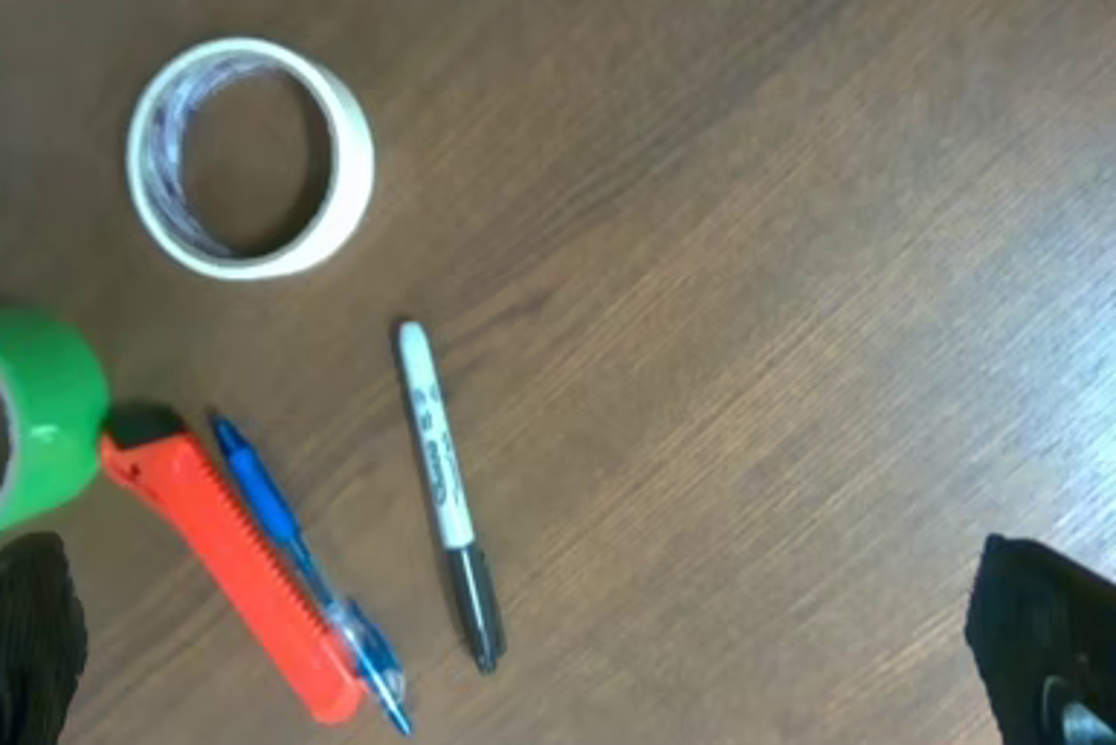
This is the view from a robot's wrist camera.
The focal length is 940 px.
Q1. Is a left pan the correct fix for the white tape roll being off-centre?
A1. yes

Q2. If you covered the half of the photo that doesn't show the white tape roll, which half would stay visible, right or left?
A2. left

